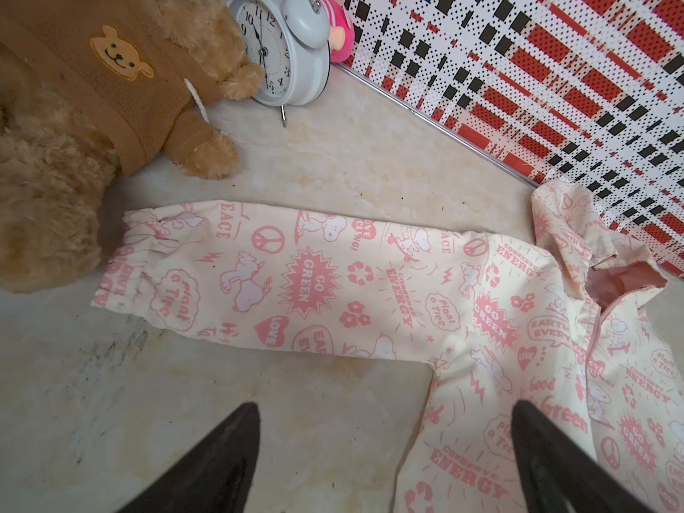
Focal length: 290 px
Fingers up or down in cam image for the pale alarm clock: Up.
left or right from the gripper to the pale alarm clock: Left.
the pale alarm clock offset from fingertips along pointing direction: 28.4 cm.
